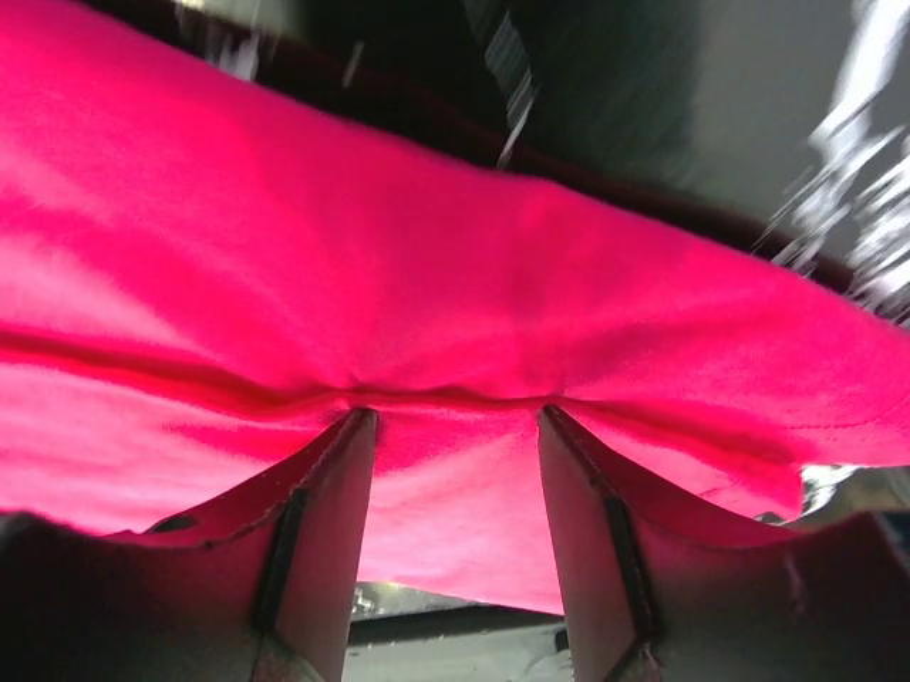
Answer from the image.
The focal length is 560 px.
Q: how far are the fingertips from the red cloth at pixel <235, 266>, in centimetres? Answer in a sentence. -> It measures 6.8cm.
